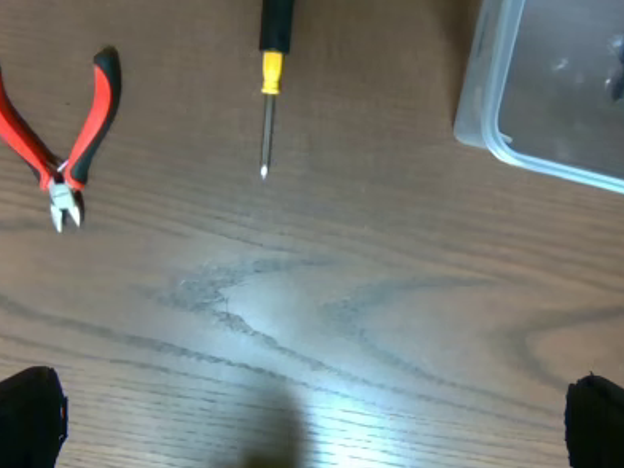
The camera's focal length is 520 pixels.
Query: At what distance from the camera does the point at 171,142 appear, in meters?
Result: 0.316 meters
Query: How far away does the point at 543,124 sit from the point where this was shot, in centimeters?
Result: 31.4 centimeters
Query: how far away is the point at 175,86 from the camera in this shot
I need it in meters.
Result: 0.312 meters
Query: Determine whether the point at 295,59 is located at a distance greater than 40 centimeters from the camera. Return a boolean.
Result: false
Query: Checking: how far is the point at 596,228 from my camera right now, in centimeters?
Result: 32.4 centimeters
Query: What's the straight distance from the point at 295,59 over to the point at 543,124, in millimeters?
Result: 158 millimeters
